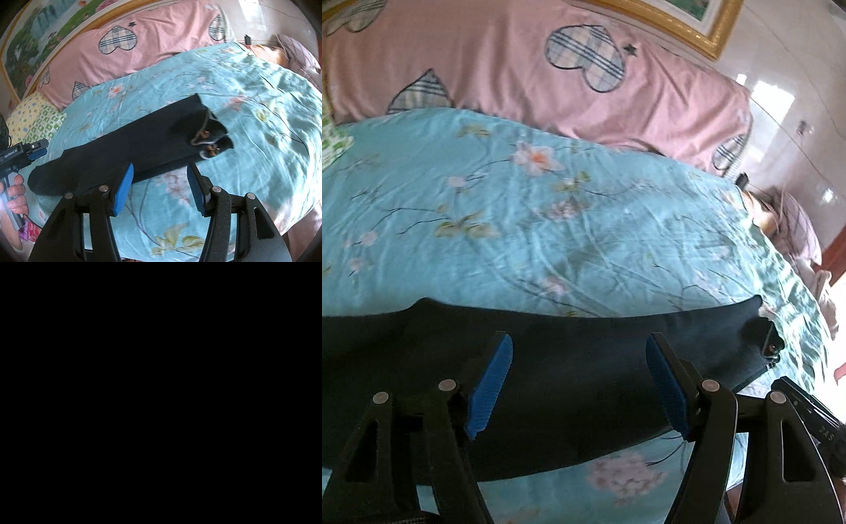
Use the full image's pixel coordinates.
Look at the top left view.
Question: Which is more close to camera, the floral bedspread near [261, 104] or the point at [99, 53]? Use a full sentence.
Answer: Of the two, the floral bedspread near [261, 104] and the point at [99, 53], the one nearest the camera is the floral bedspread near [261, 104].

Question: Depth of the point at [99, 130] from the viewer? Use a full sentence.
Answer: The point at [99, 130] is at a depth of 14.9 inches.

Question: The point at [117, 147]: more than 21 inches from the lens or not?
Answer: No.

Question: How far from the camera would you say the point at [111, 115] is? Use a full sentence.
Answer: The point at [111, 115] is at a depth of 16.1 inches.

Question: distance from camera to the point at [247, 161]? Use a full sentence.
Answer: Seen from the camera, the point at [247, 161] lies at a depth of 4.9 inches.

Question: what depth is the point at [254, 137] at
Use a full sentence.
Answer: In camera coordinates, the point at [254, 137] has a depth of 5.4 inches.

